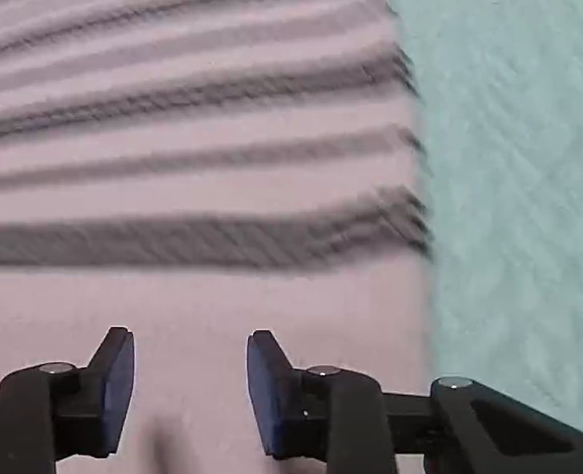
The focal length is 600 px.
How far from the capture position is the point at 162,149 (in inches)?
10.11

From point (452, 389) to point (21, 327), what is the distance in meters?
0.18

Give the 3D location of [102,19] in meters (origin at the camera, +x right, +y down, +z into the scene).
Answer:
(-0.116, -0.136, 0.342)

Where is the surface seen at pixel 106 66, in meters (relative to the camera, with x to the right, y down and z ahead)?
(-0.100, -0.093, 0.307)

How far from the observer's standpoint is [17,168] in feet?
0.90

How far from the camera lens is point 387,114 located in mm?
254

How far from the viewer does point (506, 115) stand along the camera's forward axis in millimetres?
246

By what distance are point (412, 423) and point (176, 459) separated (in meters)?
0.12

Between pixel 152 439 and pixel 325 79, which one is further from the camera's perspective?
pixel 325 79

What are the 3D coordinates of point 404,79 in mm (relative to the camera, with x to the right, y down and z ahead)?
(54, -72, 267)

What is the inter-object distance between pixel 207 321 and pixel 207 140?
8.4cm

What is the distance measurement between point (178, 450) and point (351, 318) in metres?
0.07

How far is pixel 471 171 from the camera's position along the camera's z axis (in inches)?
9.18

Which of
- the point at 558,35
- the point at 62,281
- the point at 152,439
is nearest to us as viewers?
the point at 152,439

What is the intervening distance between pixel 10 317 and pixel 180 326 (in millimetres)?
77

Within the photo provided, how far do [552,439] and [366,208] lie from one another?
0.16m

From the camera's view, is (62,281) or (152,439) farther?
(62,281)

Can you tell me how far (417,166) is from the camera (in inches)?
9.44

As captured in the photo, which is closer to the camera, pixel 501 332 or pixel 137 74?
pixel 501 332

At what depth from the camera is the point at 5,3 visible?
1.333ft

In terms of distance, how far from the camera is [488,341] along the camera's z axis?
19.1 cm

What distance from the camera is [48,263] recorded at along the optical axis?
0.23 meters

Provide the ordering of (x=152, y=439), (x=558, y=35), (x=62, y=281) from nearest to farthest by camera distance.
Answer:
(x=152, y=439) < (x=62, y=281) < (x=558, y=35)
